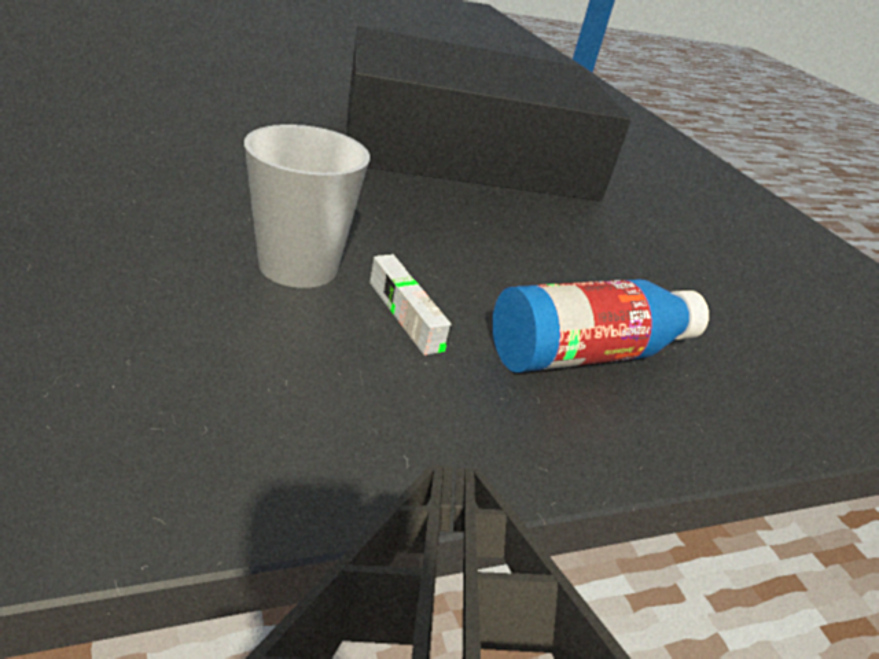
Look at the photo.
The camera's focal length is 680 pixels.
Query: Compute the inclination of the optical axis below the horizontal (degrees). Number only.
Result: 35
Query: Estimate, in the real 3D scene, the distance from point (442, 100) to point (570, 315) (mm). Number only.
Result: 267
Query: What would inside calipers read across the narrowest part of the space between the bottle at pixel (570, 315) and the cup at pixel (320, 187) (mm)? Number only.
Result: 100
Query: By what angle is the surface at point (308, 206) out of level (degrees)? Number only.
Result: 82
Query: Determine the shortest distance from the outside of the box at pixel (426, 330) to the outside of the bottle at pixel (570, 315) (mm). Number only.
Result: 32
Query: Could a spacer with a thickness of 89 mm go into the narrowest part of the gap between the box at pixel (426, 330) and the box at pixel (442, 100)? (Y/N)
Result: Y
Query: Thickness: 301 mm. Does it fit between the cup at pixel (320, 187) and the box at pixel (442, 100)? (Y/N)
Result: N
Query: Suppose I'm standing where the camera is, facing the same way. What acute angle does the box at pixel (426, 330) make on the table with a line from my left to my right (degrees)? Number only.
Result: 61
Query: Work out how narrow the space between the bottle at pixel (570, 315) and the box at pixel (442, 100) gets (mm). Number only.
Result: 202
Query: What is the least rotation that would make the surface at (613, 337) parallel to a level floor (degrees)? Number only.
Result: 73
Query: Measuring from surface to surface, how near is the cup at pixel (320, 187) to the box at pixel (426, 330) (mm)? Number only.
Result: 20
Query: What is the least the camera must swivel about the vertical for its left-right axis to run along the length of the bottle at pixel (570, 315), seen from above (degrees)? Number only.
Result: 22
